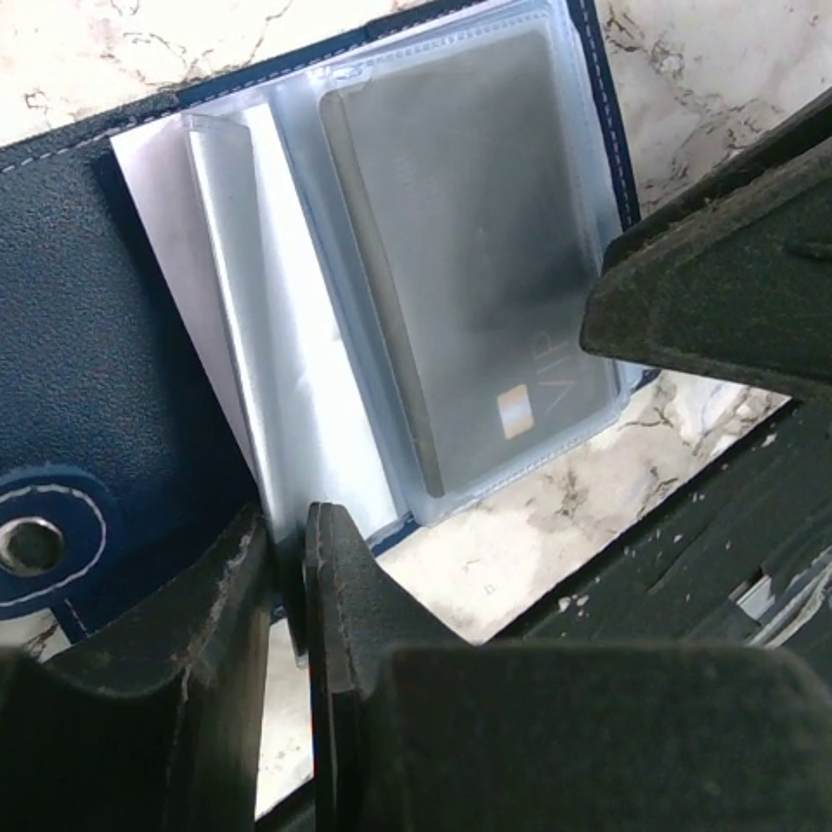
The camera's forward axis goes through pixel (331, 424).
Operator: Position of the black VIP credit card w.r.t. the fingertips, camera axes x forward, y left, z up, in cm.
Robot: (-0.2, -3.0, 7.6)
